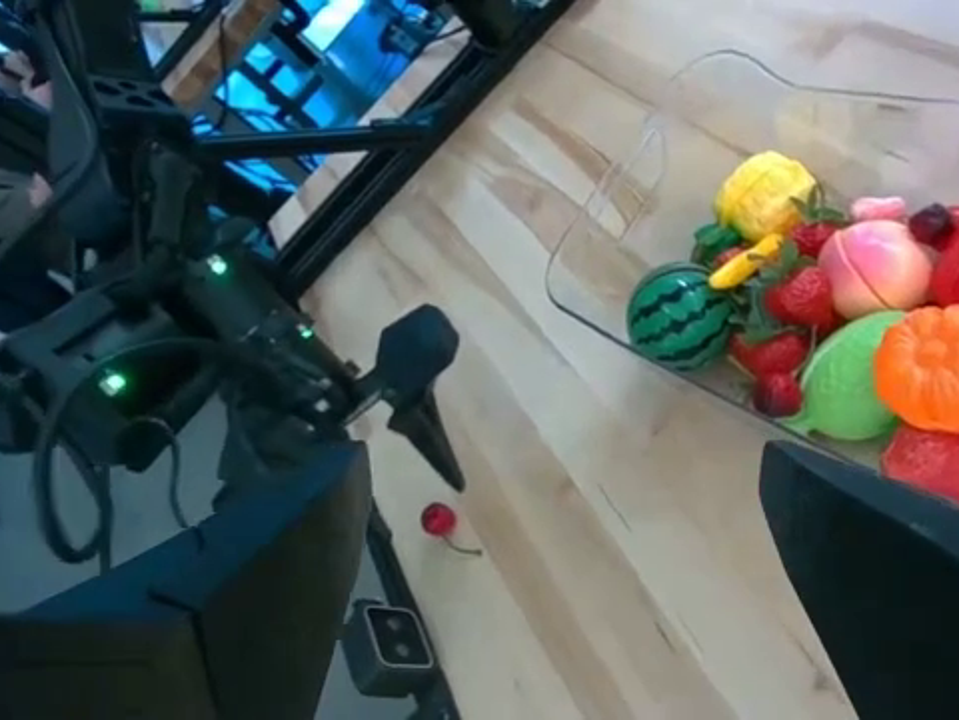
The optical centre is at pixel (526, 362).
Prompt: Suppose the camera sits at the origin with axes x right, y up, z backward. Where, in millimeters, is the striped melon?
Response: (85, 26, -357)

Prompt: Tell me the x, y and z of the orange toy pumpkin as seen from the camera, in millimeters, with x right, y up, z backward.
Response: (165, -3, -250)

